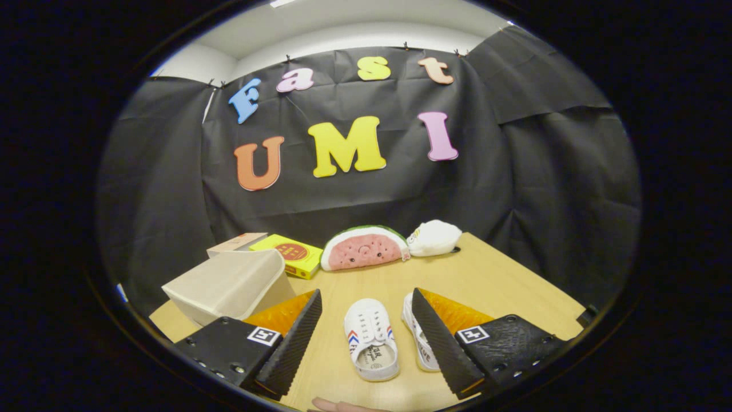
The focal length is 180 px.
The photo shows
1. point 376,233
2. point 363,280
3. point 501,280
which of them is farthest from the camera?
point 376,233

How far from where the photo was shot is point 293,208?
89.1cm

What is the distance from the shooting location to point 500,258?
0.471 m

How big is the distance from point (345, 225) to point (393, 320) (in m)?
0.649

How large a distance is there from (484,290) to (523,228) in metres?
0.709

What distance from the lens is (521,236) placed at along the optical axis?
0.764 m

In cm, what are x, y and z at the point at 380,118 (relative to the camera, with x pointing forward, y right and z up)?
(83.4, 4.6, 53.7)

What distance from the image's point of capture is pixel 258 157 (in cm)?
85.0

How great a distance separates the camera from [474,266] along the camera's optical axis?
0.464 meters

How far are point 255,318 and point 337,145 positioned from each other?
0.903m

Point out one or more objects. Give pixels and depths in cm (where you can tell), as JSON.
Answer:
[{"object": "small brown box", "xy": [237, 243], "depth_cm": 61.2}, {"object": "beige storage box", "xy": [229, 286]}, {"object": "watermelon plush", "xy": [365, 247], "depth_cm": 57.0}, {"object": "yellow box", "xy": [289, 254], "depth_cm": 57.4}, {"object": "white plush", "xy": [434, 237], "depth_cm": 56.3}]

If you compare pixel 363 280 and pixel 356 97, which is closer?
pixel 363 280

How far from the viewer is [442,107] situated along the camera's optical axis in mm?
808

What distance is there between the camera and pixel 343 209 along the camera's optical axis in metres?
0.898

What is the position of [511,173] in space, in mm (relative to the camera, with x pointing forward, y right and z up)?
(807, 803, 244)

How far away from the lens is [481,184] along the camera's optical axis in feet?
2.861

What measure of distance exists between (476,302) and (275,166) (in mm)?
1051

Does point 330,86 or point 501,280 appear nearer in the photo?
point 501,280
